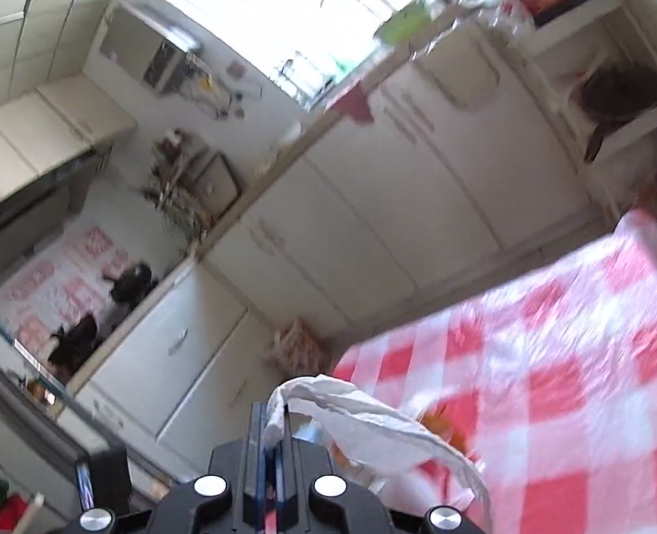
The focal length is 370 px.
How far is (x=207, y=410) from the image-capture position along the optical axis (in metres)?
1.404

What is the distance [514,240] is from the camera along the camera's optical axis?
3.826ft

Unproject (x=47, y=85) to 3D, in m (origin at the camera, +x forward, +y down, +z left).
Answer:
(1.525, -1.211, 1.596)

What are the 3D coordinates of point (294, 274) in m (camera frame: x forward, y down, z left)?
(1.578, 0.033, 0.147)

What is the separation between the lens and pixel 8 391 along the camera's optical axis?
1.526 feet

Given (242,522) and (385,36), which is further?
(385,36)

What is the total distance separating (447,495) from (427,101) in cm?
104.5

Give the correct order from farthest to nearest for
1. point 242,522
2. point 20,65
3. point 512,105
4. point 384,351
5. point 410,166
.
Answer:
point 20,65
point 410,166
point 512,105
point 384,351
point 242,522

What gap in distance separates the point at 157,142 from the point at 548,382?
2.147 metres

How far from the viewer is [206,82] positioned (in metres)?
1.635

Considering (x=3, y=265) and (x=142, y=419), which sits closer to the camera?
(x=142, y=419)

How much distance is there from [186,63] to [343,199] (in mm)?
1143

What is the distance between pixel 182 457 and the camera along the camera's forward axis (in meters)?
1.223

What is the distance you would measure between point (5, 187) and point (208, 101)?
1148 mm

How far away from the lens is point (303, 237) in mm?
1440

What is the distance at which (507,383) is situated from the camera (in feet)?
0.682

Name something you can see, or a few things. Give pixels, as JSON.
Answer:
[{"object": "white plastic bag", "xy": [365, 420]}]

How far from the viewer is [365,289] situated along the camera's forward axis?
150.7 centimetres
